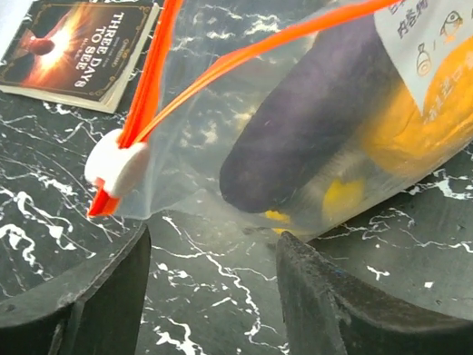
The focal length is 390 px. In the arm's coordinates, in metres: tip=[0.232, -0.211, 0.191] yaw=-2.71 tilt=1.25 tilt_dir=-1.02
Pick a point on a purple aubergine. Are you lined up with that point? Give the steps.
Purple aubergine: pixel (337, 86)
Going straight down, the gripper lands at: (294, 292)
Error right in the picture: about 0.052 m
Error up in the picture: about 0.072 m
Picture right, in the arm's axes = (cos(yaw), sin(yaw)) = (cos(-2.71), sin(-2.71)) = (-0.908, -0.418)
Picture up, in the arm's axes = (-sin(yaw), cos(yaw)) = (0.418, -0.908)
Move = error right * picture right + error up * picture up = 0.052 * (-0.908, -0.418) + 0.072 * (0.418, -0.908) = (-0.017, -0.087) m
Goal = tip + move = (0.232, -0.211) + (-0.017, -0.087) = (0.215, -0.298) m
Distance to move = sqrt((-0.017)^2 + (-0.087)^2) = 0.089 m
Lined up (within 0.02 m)? 0.089 >= 0.02, so no
